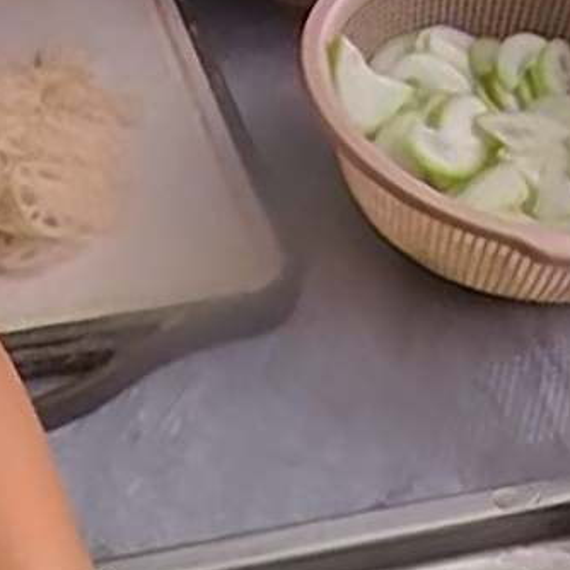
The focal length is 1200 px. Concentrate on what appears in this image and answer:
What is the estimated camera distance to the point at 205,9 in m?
0.712

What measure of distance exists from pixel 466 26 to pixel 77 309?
10.17 inches

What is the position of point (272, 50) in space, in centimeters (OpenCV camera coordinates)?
(-0.7, -13.2, 68.1)

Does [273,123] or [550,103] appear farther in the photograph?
[273,123]

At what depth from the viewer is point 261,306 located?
0.532 metres

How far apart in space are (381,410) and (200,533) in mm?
104

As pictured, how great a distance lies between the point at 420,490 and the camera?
1.619ft

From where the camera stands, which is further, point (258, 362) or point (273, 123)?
point (273, 123)

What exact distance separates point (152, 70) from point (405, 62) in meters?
0.134

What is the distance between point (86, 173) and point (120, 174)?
2.0 cm

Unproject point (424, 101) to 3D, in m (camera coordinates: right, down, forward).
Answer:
(0.066, -0.088, 0.584)

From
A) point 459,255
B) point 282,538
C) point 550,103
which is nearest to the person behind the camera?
point 282,538

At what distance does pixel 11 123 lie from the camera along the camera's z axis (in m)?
0.537

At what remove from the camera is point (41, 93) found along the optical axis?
0.558 metres

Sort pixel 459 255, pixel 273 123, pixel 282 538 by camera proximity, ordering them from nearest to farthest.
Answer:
pixel 282 538 → pixel 459 255 → pixel 273 123

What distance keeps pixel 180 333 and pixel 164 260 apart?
3.7 cm

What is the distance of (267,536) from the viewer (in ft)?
1.522

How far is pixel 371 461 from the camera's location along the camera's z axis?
502mm

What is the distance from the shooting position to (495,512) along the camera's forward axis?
48.0 centimetres

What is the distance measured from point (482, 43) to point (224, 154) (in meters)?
0.144

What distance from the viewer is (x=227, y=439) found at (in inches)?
19.81

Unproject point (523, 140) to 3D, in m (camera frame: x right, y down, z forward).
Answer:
(0.110, -0.067, 0.568)

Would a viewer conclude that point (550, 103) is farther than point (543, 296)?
Yes
